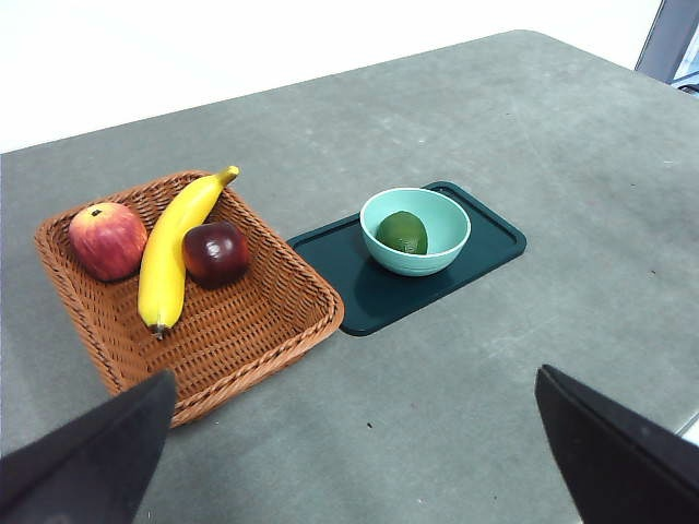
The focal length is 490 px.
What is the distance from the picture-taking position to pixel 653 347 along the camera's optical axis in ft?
1.64

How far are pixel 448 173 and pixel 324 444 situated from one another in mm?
440

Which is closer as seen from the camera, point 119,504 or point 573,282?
point 119,504

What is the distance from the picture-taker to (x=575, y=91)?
0.93m

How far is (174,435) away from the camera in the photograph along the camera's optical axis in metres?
0.41

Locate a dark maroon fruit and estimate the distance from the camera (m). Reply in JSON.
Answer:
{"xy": [215, 251], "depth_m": 0.481}

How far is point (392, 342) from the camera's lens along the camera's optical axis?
1.608ft

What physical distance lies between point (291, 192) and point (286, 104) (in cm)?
25.2

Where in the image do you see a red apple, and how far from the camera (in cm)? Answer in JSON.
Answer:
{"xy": [108, 240], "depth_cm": 47.9}

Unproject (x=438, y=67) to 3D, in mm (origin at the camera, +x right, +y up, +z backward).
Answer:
(159, 385, -980)

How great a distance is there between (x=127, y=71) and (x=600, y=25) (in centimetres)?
122.5

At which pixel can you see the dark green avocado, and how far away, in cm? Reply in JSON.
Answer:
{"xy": [402, 231], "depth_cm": 54.3}

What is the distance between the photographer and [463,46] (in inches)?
41.86

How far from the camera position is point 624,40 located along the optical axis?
146.0 centimetres

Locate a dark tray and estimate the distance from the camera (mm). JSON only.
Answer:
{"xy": [481, 247], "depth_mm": 594}

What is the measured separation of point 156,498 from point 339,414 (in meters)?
0.15

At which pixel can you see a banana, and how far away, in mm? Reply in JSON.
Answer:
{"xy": [176, 251], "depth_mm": 498}

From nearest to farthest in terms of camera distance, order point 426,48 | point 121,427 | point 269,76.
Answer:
point 121,427, point 269,76, point 426,48

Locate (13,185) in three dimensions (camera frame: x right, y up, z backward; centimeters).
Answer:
(-44.8, 10.1, -64.8)

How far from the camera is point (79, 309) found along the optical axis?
42.5 centimetres

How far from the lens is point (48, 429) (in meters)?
0.41

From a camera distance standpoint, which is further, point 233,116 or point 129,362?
point 233,116
